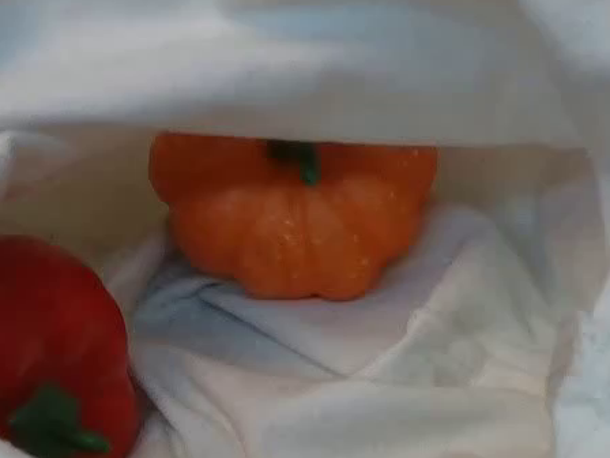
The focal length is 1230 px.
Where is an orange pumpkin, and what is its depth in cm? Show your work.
Position in the image: (297, 213)
Endpoints: (170, 212), (421, 226)
Size in pixels = √((421 − 170)² + (226 − 212)²) = 251 px
True size ≈ 5.8 cm
Depth = focal length × true size / size in pixels = 1230 × 5.8 / 251 = 28.4 cm
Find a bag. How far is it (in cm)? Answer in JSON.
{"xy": [509, 408], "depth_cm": 29.6}
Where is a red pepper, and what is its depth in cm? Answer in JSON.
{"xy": [37, 322], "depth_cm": 25.3}
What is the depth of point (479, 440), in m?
0.293
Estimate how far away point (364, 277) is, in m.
0.286
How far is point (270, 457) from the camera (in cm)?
29.7
